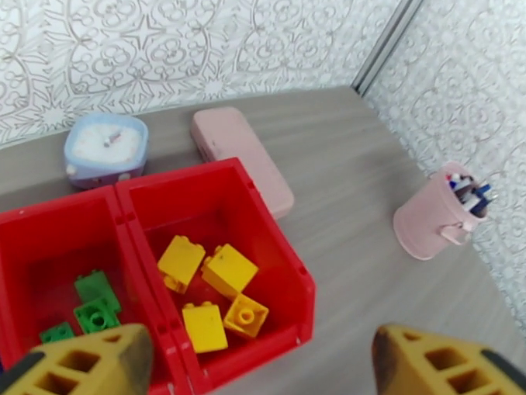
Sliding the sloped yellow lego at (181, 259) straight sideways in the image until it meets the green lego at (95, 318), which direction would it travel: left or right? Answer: Left.
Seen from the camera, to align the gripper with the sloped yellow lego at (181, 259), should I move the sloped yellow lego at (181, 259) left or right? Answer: Right.
